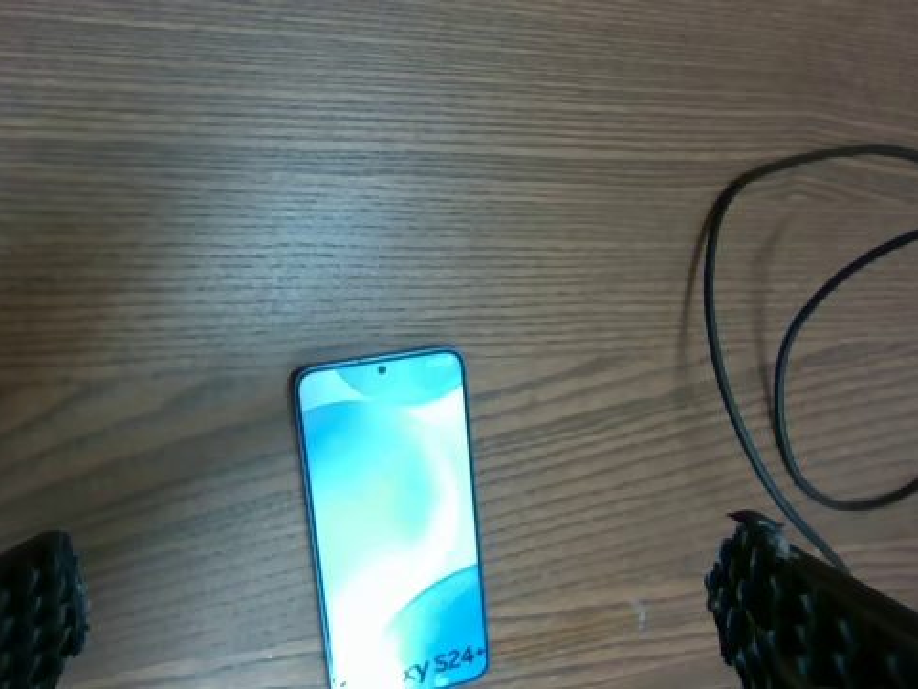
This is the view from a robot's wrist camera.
Which direction and how far sideways to align the fingertips with the phone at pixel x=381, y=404?
Answer: 0.1 cm to the right
Tell me the along-axis distance from the gripper's tips to the phone.
Answer: About 15.4 cm
